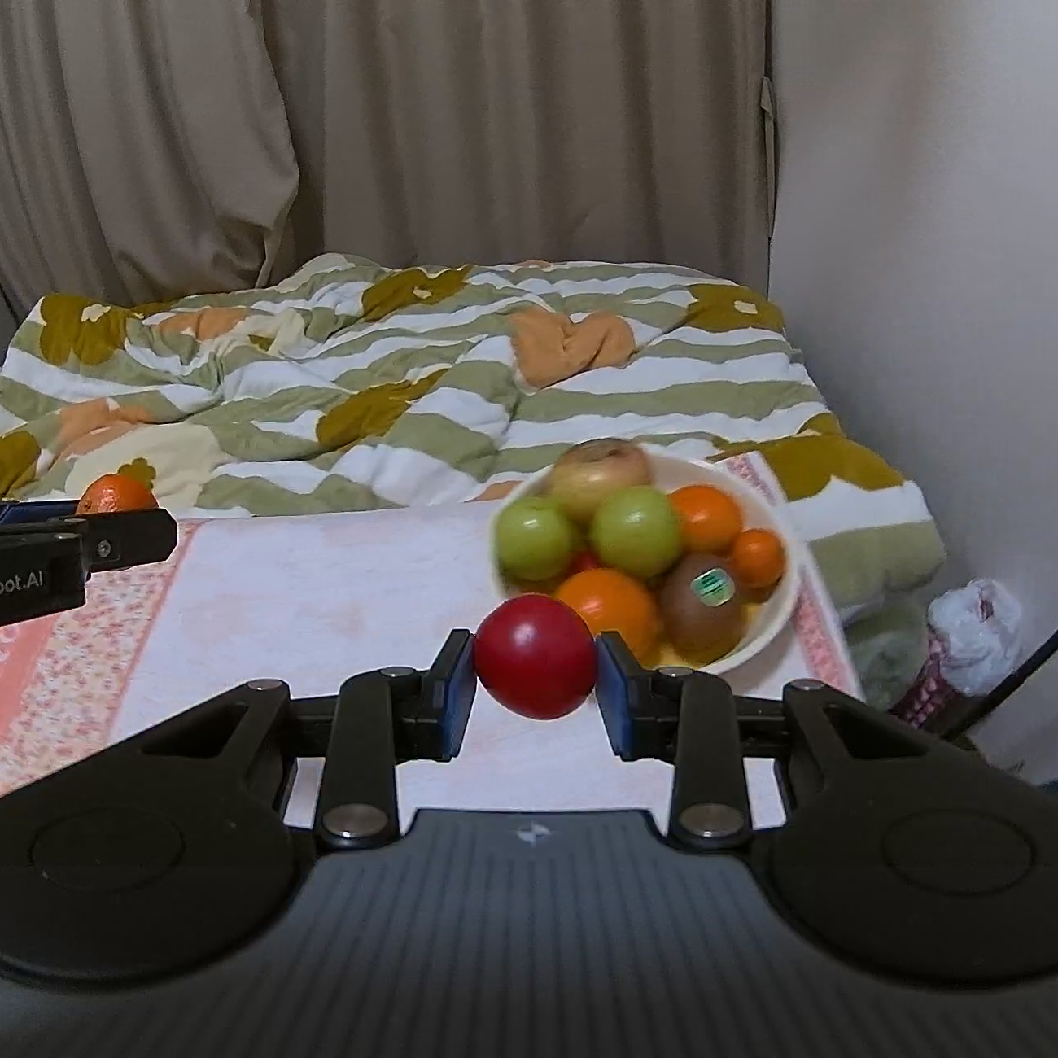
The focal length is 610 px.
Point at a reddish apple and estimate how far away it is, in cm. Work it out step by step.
Location: (533, 652)
Endpoints: (498, 701), (575, 613)
Size in pixels = sqrt((575 - 498)^2 + (701 - 613)^2) = 117 px
Real size: about 2.6 cm
Depth = focal length * real size / size in pixels = 610 * 2.6 / 117 = 13.6 cm
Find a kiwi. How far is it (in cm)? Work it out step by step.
Location: (701, 601)
Endpoints: (661, 619), (743, 596)
Size in pixels = sqrt((743 - 661)^2 + (619 - 596)^2) = 85 px
Real size: about 4.9 cm
Depth = focal length * real size / size in pixels = 610 * 4.9 / 85 = 35.2 cm
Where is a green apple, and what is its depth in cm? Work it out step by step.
Location: (637, 526)
Endpoints: (616, 493), (656, 574)
Size in pixels = sqrt((656 - 616)^2 + (574 - 493)^2) = 90 px
Real size: about 5.4 cm
Depth = focal length * real size / size in pixels = 610 * 5.4 / 90 = 36.6 cm
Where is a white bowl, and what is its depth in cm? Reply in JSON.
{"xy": [674, 472], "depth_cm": 44.3}
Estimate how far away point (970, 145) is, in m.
0.552
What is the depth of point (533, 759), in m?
0.308
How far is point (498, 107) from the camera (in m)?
1.176
